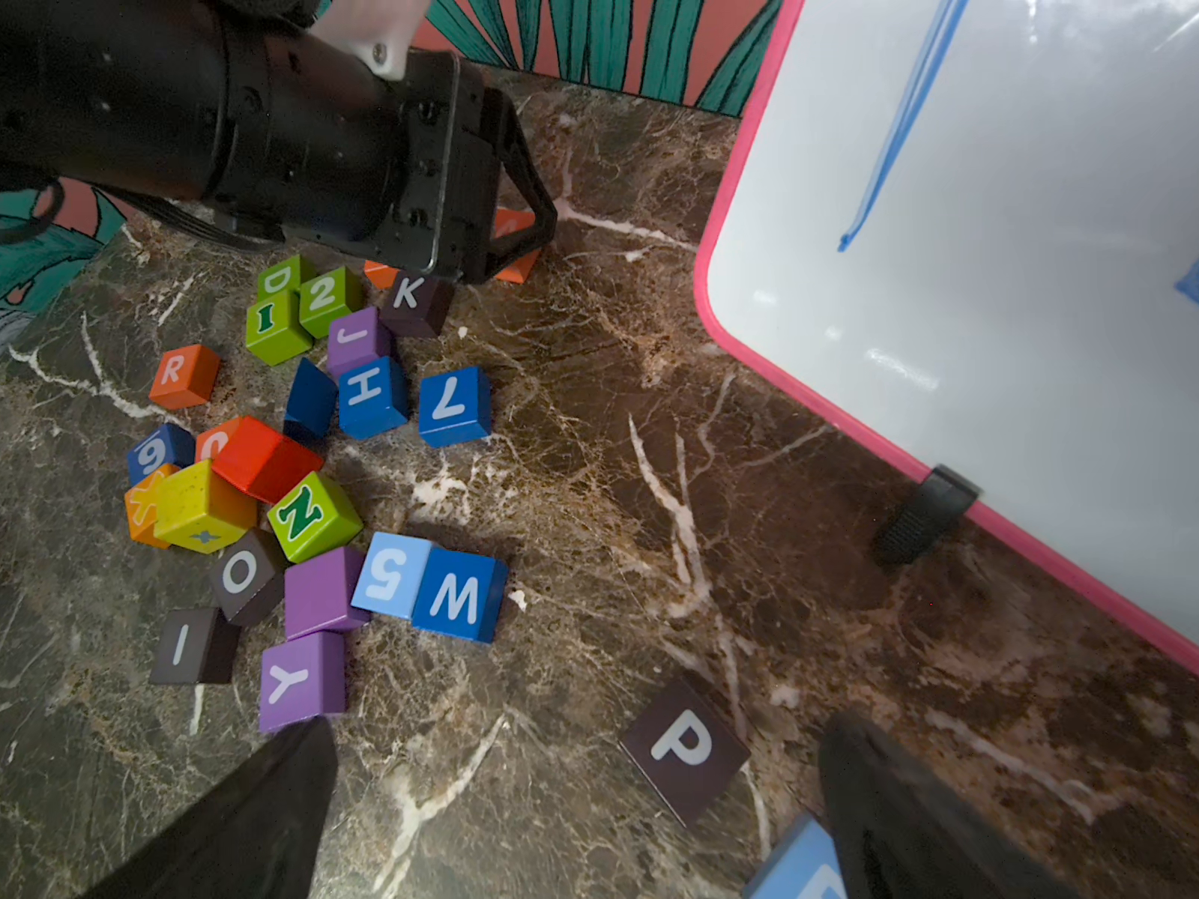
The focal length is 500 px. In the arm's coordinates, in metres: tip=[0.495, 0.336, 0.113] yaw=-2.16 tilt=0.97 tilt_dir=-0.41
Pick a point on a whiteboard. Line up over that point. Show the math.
Whiteboard: pixel (1036, 157)
Going straight down, the gripper lands at: (628, 750)
Gap right in the image ~ 0.114 m
Gap up in the image ~ 0.114 m
Image right, in the arm's axes = (cos(yaw), sin(yaw)) = (cos(-2.16), sin(-2.16)) = (-0.556, -0.831)
Image up, in the arm's axes = (-sin(yaw), cos(yaw)) = (0.831, -0.556)
Move = gap right * image right + gap up * image up = 0.114 * (-0.556, -0.831) + 0.114 * (0.831, -0.556) = (0.031, -0.158) m
Target = tip + move = (0.495, 0.336) + (0.031, -0.158) = (0.526, 0.178) m
Distance to move = sqrt(0.031**2 + (-0.158)**2) = 0.161 m
Lined up before moving (within 0.02 m)? 0.161 >= 0.02, so no
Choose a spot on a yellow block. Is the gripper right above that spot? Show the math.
Yellow block: pixel (202, 510)
Going straight down, the gripper lands at: (628, 750)
Gap right in the image ~ -0.187 m
Gap up in the image ~ 0.088 m
Image right, in the arm's axes = (cos(yaw), sin(yaw)) = (cos(-2.16), sin(-2.16)) = (-0.556, -0.831)
Image up, in the arm's axes = (-sin(yaw), cos(yaw)) = (0.831, -0.556)
Move = gap right * image right + gap up * image up = -0.187 * (-0.556, -0.831) + 0.088 * (0.831, -0.556) = (0.177, 0.106) m
Target = tip + move = (0.495, 0.336) + (0.177, 0.106) = (0.672, 0.442) m
Distance to move = sqrt(0.177**2 + 0.106**2) = 0.206 m
Lined up (within 0.02 m)? 0.206 >= 0.02, so no
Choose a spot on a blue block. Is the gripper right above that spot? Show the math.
Blue block: pixel (457, 419)
Going straight down, the gripper lands at: (628, 750)
Gap right in the image ~ -0.071 m
Gap up in the image ~ 0.122 m
Image right, in the arm's axes = (cos(yaw), sin(yaw)) = (cos(-2.16), sin(-2.16)) = (-0.556, -0.831)
Image up, in the arm's axes = (-sin(yaw), cos(yaw)) = (0.831, -0.556)
Move = gap right * image right + gap up * image up = -0.071 * (-0.556, -0.831) + 0.122 * (0.831, -0.556) = (0.141, -0.009) m
Target = tip + move = (0.495, 0.336) + (0.141, -0.009) = (0.636, 0.327) m
Distance to move = sqrt(0.141**2 + (-0.009)**2) = 0.141 m
Lined up (within 0.02 m)? 0.141 >= 0.02, so no
